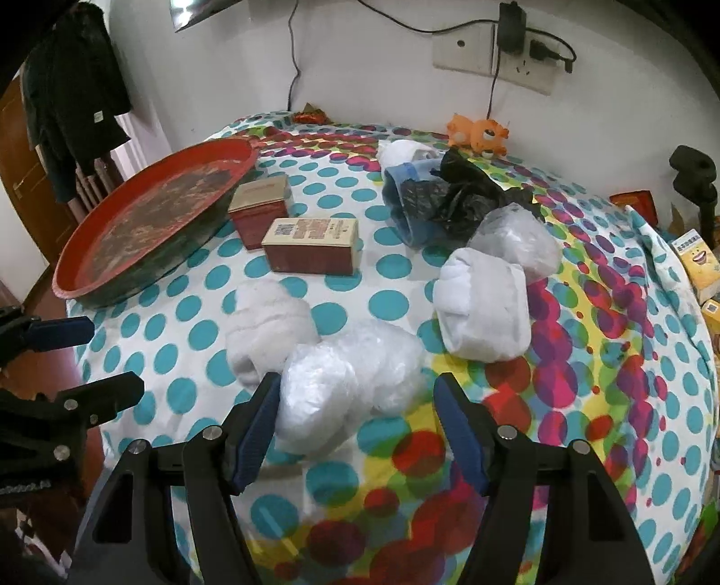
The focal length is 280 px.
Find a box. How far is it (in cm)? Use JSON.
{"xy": [298, 244], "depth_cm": 17.1}
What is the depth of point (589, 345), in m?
0.140
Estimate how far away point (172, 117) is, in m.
0.611
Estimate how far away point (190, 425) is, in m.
0.128
